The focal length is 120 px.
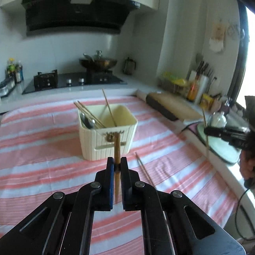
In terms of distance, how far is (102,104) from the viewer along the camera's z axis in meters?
0.66

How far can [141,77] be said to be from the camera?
1.11m

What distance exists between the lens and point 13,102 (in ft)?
1.44

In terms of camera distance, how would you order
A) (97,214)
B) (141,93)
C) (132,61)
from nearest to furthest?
(97,214) → (141,93) → (132,61)

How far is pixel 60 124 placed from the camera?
18.10 inches

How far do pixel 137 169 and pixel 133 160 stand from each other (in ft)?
0.13

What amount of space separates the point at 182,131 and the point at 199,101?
53.8 cm

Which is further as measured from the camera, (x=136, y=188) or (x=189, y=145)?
(x=189, y=145)

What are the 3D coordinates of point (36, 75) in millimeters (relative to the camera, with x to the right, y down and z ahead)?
(-855, -515, 833)

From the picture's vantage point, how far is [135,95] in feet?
2.76

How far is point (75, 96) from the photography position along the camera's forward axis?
626 mm

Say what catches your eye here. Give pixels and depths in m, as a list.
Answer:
- gas hob (75, 80): 0.790 m
- pink striped cloth (38, 156): 0.309 m
- loose chopstick (144, 168): 0.372 m
- lidded wok (98, 63): 0.754 m
- cream ribbed utensil box (107, 132): 0.309 m
- wooden cutting board (173, 106): 0.648 m

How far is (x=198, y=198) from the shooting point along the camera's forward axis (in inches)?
11.78

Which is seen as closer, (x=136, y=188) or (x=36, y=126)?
(x=136, y=188)

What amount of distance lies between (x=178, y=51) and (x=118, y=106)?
0.89 meters

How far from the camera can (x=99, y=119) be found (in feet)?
1.36

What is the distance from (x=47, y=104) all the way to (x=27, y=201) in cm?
49.4

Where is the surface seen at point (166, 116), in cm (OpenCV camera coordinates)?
(20.8, -6.1, 62.9)
